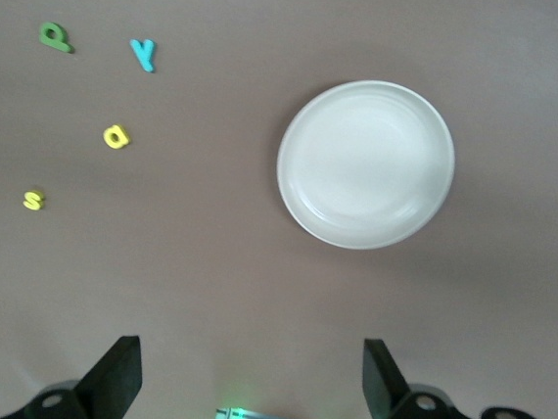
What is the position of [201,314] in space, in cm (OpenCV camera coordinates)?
(-11.3, 15.3, 55.2)

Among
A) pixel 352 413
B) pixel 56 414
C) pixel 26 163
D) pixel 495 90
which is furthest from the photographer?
pixel 352 413

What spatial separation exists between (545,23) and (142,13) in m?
0.42

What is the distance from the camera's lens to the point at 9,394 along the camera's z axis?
0.64 metres

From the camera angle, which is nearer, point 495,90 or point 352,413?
point 495,90

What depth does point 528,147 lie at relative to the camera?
0.43 m

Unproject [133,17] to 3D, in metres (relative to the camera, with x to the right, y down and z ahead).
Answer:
(-0.157, -0.207, 0.406)

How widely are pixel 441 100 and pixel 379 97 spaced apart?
73 millimetres

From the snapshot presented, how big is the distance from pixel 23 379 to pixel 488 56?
81.4 centimetres

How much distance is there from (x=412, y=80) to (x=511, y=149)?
0.14 metres

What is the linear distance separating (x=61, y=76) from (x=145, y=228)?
0.20 m

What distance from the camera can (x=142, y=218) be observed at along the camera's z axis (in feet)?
1.63

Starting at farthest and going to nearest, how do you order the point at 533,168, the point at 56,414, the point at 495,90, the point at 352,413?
1. the point at 352,413
2. the point at 533,168
3. the point at 495,90
4. the point at 56,414

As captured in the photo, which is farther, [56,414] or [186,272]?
[186,272]

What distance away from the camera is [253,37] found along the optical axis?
0.41m

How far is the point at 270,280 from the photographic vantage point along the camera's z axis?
1.713ft

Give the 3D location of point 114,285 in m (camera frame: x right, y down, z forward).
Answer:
(-0.236, 0.109, 0.541)

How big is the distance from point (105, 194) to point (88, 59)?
0.534 ft

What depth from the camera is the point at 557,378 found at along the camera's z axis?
55.8 cm

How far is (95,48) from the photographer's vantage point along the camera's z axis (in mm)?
420

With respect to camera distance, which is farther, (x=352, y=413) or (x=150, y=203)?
(x=352, y=413)

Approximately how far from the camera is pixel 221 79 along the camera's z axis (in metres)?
0.42

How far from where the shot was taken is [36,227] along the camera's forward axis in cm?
51.1
